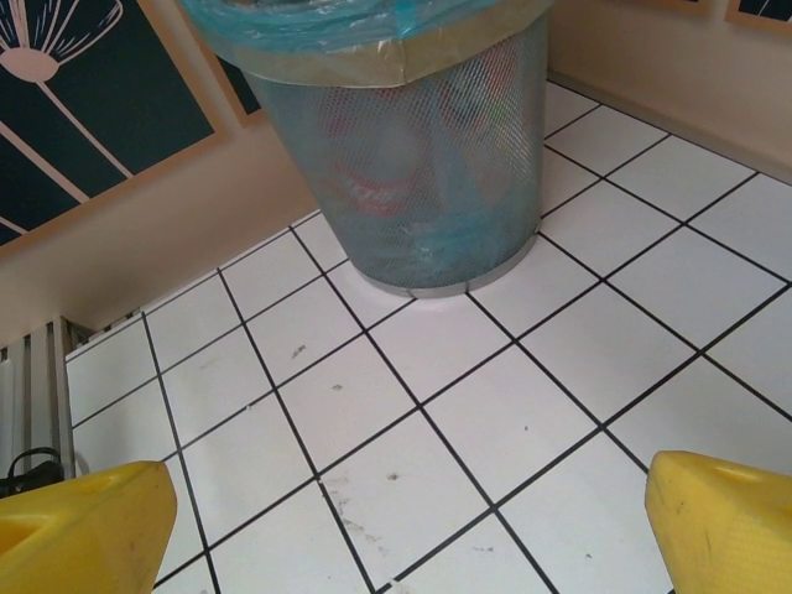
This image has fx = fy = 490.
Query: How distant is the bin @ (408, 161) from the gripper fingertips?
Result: 11 inches
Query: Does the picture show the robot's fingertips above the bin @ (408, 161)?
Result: no
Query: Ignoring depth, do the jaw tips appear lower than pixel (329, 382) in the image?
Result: yes
